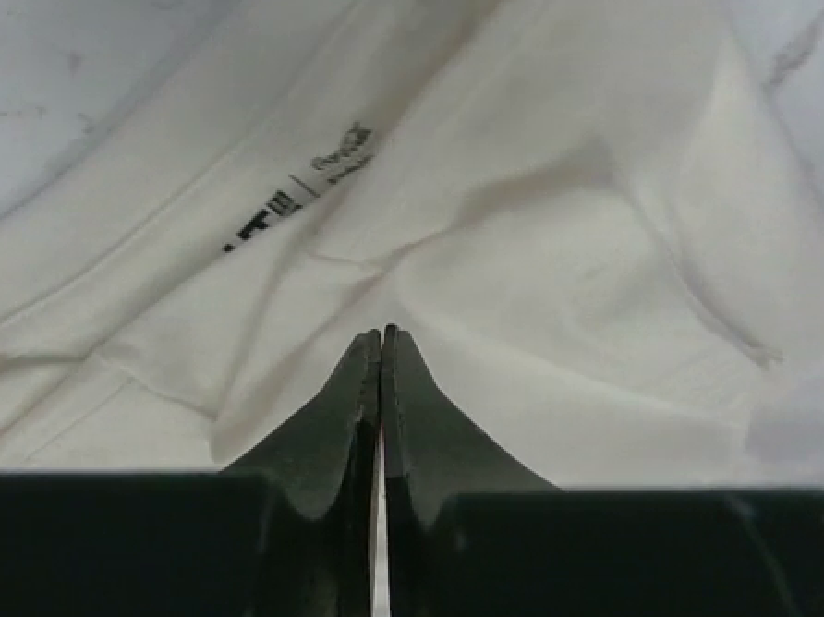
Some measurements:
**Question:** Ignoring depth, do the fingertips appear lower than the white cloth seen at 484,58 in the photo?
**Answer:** Yes.

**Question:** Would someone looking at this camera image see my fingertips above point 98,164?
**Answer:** No.

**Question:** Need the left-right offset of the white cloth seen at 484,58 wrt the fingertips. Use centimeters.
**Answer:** 2.3 cm right.

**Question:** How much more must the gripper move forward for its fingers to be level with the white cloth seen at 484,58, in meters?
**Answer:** Roughly 0.055 m.

